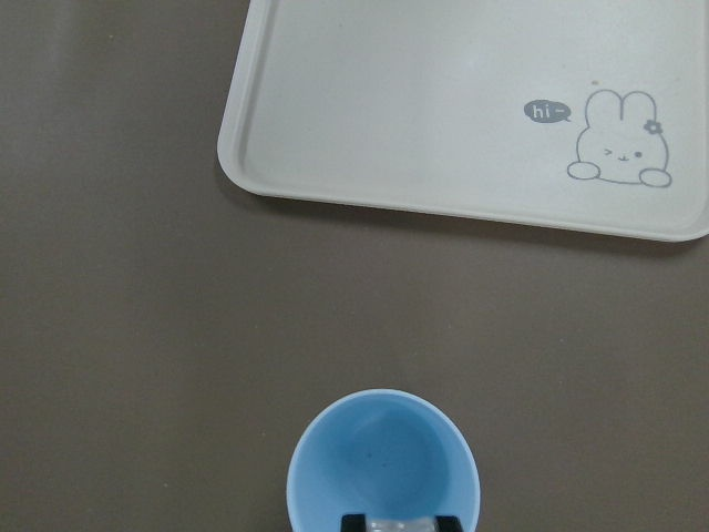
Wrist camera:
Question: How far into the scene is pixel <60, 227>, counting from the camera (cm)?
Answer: 33.4 cm

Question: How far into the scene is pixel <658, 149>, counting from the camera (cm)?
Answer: 30.9 cm

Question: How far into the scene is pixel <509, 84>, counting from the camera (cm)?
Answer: 32.9 cm

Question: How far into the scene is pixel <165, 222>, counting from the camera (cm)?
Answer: 32.9 cm

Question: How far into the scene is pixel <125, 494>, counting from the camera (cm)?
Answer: 29.1 cm

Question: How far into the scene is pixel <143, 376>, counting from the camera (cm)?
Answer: 30.6 cm

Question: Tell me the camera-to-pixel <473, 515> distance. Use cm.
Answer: 22.8 cm

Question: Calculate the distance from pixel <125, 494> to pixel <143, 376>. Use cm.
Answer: 6.6 cm

